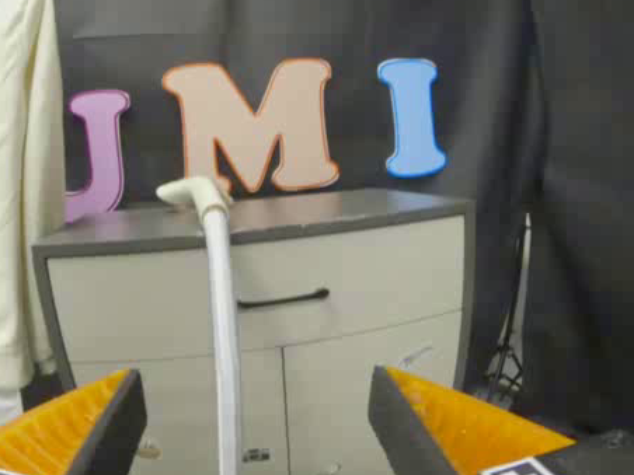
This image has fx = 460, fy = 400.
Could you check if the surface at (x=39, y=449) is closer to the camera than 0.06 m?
No
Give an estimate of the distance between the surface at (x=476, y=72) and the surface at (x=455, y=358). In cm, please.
80.4 cm
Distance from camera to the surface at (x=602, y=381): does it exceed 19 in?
Yes
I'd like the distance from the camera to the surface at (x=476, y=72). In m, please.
1.028 m
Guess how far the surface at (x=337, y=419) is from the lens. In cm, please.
57.4 cm
